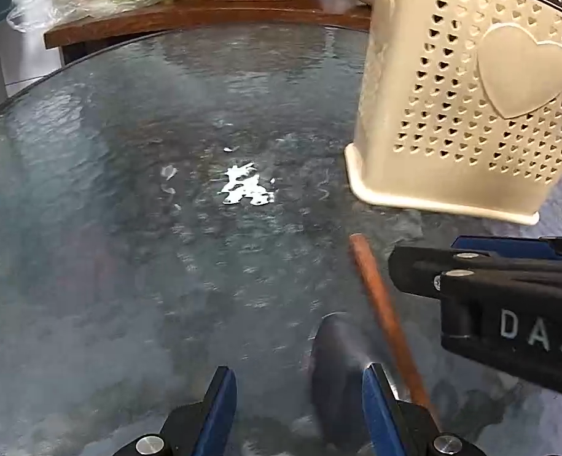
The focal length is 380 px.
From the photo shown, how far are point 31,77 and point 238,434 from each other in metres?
0.899

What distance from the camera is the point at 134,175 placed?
221 mm

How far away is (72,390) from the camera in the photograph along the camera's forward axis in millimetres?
123

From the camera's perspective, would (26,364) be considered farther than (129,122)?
No

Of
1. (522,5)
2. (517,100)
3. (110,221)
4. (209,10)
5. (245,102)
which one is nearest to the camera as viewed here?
(522,5)

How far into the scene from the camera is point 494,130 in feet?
0.556

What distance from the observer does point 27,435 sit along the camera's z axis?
0.349ft

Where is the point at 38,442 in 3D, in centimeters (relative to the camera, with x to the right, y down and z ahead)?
(-9.6, 7.8, 10.5)

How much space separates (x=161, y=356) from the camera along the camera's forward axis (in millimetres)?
138

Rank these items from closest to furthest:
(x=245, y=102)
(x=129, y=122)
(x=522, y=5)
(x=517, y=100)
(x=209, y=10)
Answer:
(x=522, y=5), (x=517, y=100), (x=129, y=122), (x=245, y=102), (x=209, y=10)

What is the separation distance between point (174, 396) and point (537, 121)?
0.711 ft

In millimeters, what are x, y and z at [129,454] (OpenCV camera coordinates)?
(-35, 50, 69)

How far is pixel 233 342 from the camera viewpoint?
145 millimetres

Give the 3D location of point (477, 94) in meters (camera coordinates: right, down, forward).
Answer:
(0.093, -0.068, 0.156)

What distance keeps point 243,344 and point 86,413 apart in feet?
0.230

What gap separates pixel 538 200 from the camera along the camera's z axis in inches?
7.92

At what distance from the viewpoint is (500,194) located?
20.1 centimetres

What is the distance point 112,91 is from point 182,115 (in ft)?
0.333

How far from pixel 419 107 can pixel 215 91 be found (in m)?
0.202

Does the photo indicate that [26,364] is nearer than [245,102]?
Yes

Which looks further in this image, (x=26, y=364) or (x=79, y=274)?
(x=79, y=274)

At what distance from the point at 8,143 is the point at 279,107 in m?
0.234

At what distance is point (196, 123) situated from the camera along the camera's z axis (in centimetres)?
26.9
